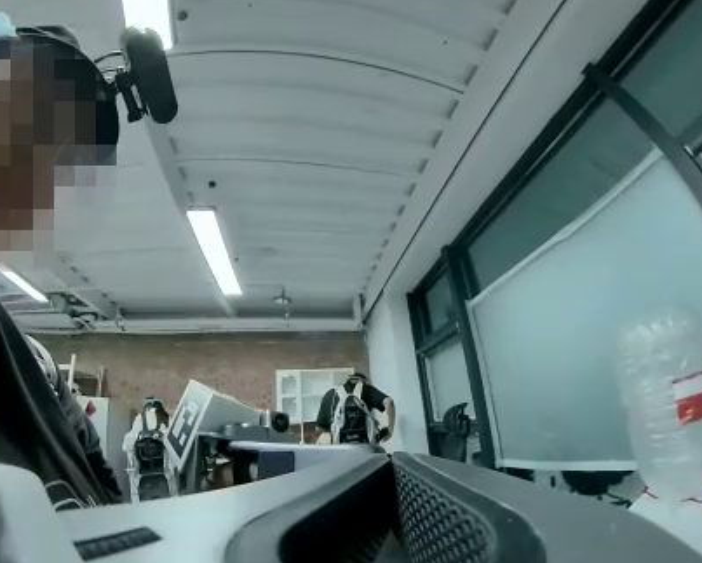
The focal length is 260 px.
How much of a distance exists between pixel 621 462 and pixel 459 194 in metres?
1.914

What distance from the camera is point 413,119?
1.611 meters

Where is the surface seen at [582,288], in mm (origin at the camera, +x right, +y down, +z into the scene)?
(1148, -5, 1025)

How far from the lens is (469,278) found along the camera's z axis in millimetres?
2128

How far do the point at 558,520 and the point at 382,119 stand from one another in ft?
6.354

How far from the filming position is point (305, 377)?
3287 millimetres

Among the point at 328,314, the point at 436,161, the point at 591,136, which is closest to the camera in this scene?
the point at 591,136

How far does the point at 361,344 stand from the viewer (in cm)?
388.9

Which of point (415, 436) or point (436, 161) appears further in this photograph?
point (415, 436)

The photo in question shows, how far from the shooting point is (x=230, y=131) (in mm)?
1572

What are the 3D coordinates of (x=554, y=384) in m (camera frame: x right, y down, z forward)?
(1.122, 0.544, 1.119)

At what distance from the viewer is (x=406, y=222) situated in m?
2.365

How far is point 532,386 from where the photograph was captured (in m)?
1.280

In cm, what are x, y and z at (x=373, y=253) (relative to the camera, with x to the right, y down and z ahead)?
(24.6, -31.2, 293.4)

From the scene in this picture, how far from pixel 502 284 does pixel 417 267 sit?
113.7 centimetres

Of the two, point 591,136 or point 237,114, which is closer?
point 591,136

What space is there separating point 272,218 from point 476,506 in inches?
97.25

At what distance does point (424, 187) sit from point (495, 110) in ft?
2.724

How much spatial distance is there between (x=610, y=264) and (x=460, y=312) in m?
1.214

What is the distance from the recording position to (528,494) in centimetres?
5.0

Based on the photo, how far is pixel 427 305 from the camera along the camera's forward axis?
2.961 metres

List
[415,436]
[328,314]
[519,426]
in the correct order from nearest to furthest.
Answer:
[519,426] < [415,436] < [328,314]

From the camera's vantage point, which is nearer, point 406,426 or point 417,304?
point 406,426
